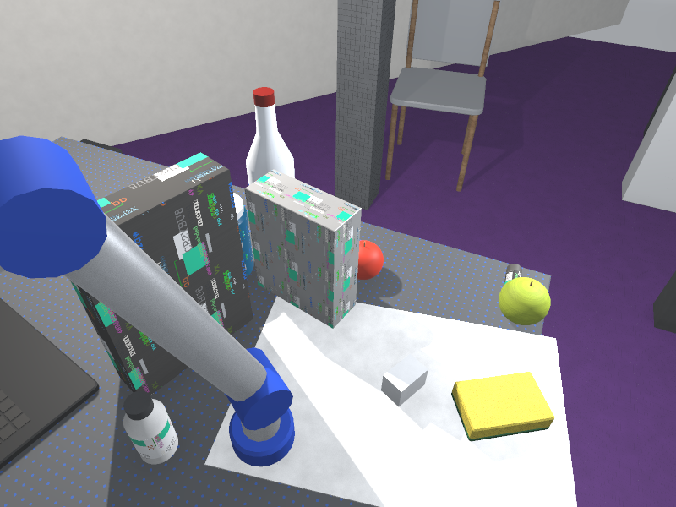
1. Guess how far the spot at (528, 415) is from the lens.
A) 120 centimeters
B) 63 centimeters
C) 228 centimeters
B
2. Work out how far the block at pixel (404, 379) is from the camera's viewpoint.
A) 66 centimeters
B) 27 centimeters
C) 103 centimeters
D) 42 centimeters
A
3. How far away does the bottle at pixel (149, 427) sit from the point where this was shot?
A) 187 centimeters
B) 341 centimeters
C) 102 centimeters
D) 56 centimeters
D
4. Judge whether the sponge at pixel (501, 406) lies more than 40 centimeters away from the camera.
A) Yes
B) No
A
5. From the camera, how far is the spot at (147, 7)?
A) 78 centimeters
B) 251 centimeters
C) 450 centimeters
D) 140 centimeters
B
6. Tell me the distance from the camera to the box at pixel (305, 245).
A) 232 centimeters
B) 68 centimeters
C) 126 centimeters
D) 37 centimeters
B
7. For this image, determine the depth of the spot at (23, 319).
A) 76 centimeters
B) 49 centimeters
A
